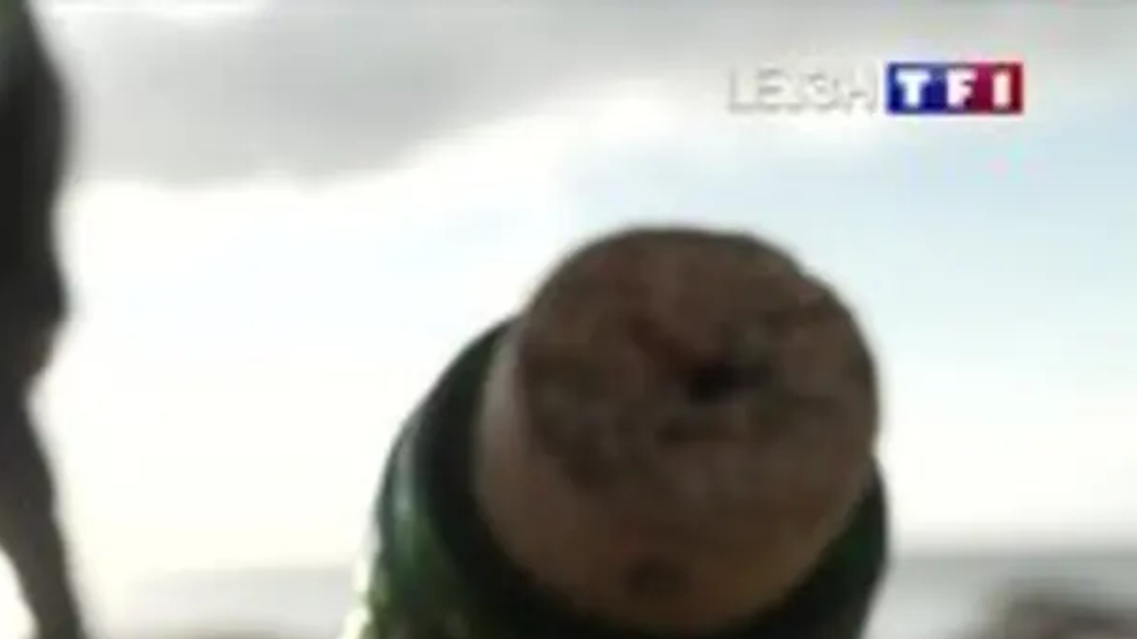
The cork stopper at column 675, row 430 lies at roughly 26.4 cm from the camera.
Seen from the camera, the spot at pixel column 745, row 297 lies at a depth of 26.7 cm.
In this image, the depth of the bottle mouth at column 552, row 622 is roughly 26.8 cm.
The z-distance from the camera to the spot at pixel column 463, row 503 is 27.0 cm.
The segment joining the cork stopper at column 675, row 430 and the bottle mouth at column 552, row 622 has a length of 1.3 cm.
The vector from the spot at pixel column 733, row 305 to the spot at pixel column 463, row 503 has a length of 1.9 cm.
